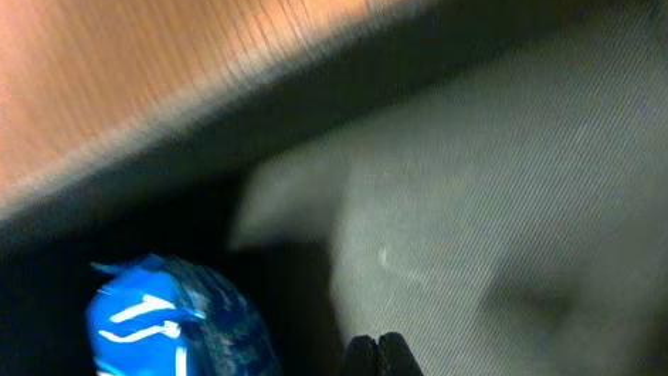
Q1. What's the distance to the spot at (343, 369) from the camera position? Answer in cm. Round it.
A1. Around 7 centimeters.

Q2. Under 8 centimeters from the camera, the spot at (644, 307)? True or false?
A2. False.

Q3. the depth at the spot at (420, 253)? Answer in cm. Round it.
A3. Around 13 centimeters.

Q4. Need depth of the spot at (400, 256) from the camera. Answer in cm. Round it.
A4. Around 13 centimeters.

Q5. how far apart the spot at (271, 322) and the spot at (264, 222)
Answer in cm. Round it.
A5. Around 3 centimeters.

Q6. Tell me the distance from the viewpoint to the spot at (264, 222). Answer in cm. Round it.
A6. Around 15 centimeters.

